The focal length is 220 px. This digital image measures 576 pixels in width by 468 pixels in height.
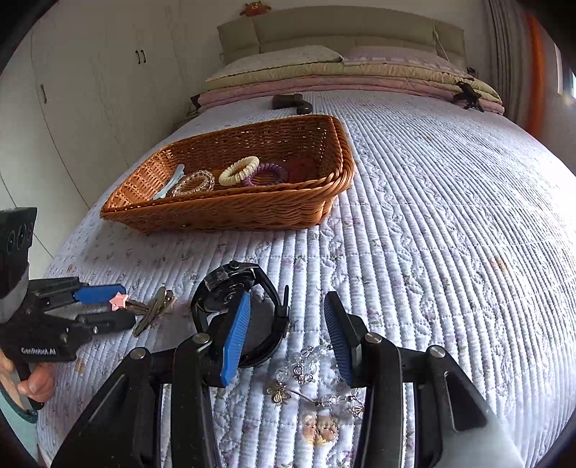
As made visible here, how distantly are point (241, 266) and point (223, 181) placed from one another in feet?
0.444

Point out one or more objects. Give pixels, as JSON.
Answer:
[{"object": "pale blue clip", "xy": [169, 185]}, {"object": "black watch", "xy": [238, 288]}, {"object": "wicker basket", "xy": [230, 212]}, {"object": "purple coil hair tie", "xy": [269, 175]}, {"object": "cream coil hair tie", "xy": [238, 170]}, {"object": "clear bead bracelet", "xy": [194, 182]}]

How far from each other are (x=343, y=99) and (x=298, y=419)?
2.757 ft

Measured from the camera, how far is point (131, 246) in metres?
0.238

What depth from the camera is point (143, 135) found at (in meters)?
1.185

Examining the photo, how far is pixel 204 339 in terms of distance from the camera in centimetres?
7.7

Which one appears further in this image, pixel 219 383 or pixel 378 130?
pixel 378 130

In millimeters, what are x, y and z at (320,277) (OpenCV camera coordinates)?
(26, 30, 171)

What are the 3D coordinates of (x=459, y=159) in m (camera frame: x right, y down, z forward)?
(0.299, -0.138, 0.278)

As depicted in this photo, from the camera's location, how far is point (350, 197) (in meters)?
0.233

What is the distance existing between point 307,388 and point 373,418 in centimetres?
8.4

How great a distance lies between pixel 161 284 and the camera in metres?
0.187

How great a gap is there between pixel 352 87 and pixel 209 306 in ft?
3.519

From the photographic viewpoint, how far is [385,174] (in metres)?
0.261

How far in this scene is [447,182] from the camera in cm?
23.3

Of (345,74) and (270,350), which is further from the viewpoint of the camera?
(345,74)

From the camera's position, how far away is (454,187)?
0.739ft

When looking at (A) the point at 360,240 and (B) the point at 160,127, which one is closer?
(A) the point at 360,240
